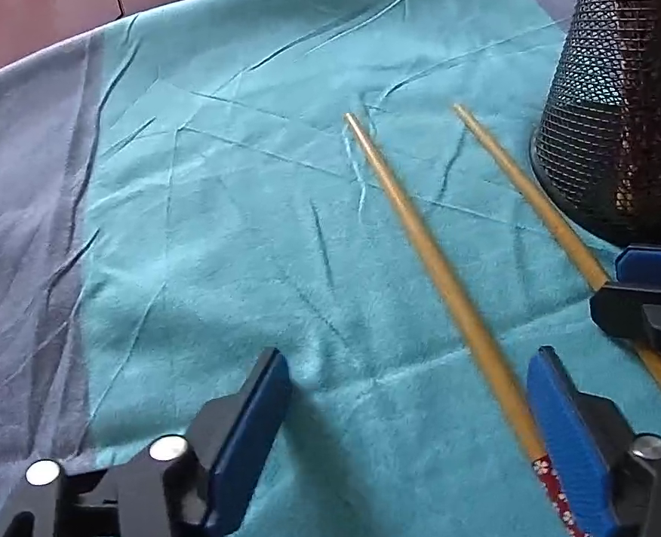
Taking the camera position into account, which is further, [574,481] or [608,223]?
[608,223]

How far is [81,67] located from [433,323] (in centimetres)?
22.2

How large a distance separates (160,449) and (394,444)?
62 millimetres

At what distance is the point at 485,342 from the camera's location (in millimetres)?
126

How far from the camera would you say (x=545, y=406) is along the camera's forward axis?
0.096 m

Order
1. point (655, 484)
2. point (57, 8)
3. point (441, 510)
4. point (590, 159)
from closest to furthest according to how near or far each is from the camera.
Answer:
point (655, 484)
point (441, 510)
point (590, 159)
point (57, 8)

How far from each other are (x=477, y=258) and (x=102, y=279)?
126 mm

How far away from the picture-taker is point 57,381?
127 millimetres

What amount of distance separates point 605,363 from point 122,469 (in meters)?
0.129

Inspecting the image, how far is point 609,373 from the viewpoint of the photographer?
118 mm

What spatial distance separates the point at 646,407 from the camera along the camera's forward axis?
4.34 inches

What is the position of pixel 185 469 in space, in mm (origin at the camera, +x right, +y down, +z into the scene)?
(-27, 36, 75)

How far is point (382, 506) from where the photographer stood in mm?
106

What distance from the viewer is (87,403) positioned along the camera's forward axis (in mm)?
123

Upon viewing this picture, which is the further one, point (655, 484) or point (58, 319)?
point (58, 319)

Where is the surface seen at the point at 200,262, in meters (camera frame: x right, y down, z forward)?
(-0.043, -0.001, 0.149)

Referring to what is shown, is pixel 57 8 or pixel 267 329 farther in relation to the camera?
pixel 57 8

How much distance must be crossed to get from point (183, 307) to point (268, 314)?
0.027m

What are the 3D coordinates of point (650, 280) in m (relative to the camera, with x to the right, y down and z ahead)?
(0.099, 0.005, 0.120)

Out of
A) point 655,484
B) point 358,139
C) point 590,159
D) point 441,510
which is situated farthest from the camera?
point 358,139

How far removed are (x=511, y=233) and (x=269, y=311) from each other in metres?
0.084

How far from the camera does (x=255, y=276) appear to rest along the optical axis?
0.145m

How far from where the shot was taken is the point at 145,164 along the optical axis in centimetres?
17.5
